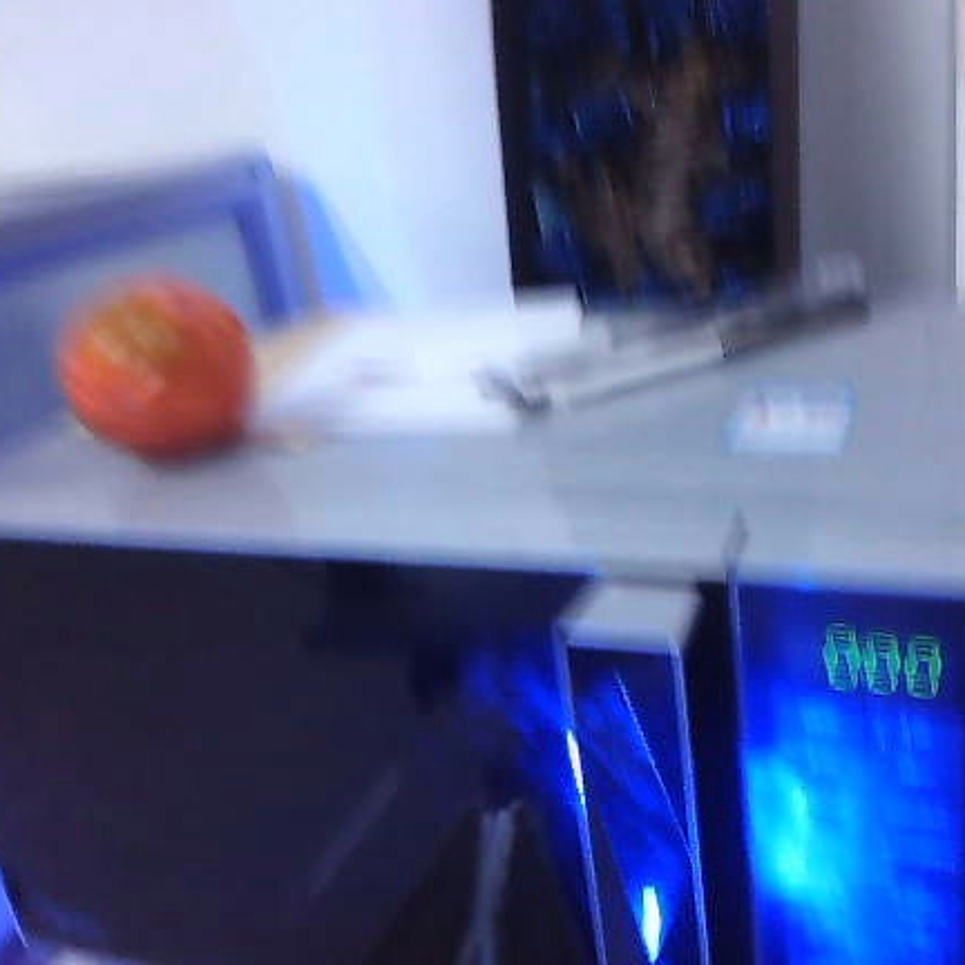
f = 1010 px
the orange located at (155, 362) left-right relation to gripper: left
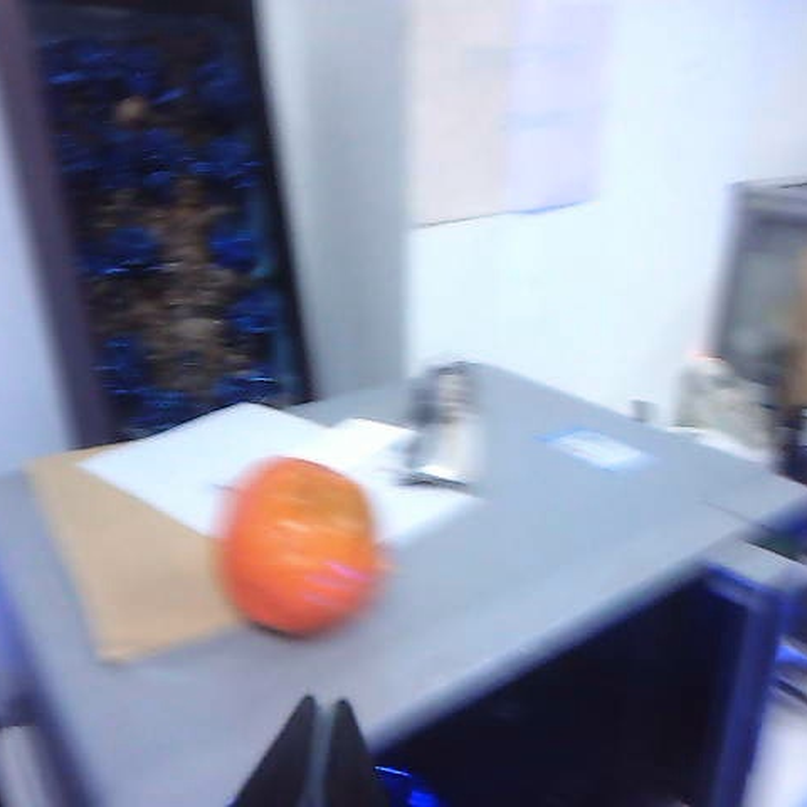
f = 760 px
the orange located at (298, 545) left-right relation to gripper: left
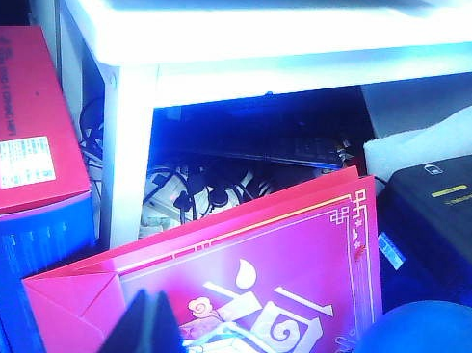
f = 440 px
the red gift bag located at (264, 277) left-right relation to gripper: right
